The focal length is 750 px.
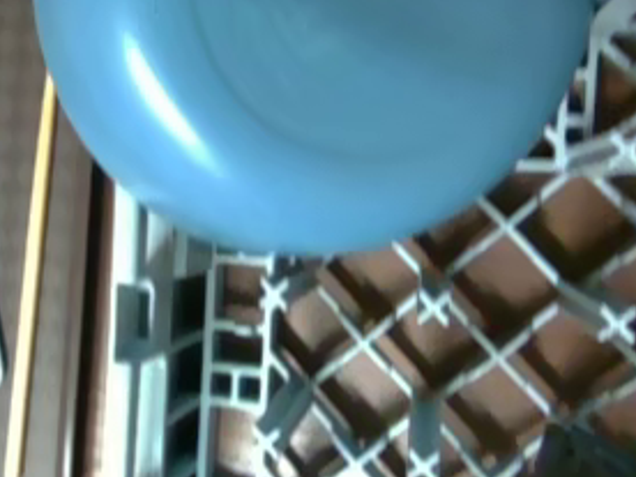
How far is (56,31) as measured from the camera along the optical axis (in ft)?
0.739

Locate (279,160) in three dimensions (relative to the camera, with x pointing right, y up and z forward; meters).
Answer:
(-0.012, 0.024, 0.233)

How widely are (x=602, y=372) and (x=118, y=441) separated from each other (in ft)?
0.657

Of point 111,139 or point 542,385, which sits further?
point 542,385

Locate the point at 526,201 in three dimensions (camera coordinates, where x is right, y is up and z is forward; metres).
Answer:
(0.083, 0.015, 0.333)

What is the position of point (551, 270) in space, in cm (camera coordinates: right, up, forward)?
(9.1, -1.3, 32.8)

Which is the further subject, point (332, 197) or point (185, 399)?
point (185, 399)

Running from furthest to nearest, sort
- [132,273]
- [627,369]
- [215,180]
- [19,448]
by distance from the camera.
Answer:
[19,448]
[627,369]
[132,273]
[215,180]

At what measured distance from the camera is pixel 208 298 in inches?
13.57

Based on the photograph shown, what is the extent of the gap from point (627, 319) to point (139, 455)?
7.37 inches

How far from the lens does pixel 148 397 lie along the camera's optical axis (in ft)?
0.948

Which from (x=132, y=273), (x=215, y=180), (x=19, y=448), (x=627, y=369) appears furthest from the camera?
(x=19, y=448)

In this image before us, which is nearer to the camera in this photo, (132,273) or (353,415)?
(132,273)

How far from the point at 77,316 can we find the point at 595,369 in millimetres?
234

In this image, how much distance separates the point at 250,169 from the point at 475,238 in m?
0.139

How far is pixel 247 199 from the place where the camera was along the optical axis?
9.37 inches

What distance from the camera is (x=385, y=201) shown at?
9.93 inches

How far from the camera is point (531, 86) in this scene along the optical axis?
0.260 m

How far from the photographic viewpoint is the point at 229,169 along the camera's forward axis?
0.758 feet

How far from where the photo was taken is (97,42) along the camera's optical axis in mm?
217

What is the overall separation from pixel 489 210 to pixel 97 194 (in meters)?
0.182

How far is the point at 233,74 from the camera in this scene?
8.72 inches

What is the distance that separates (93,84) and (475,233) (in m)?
0.183
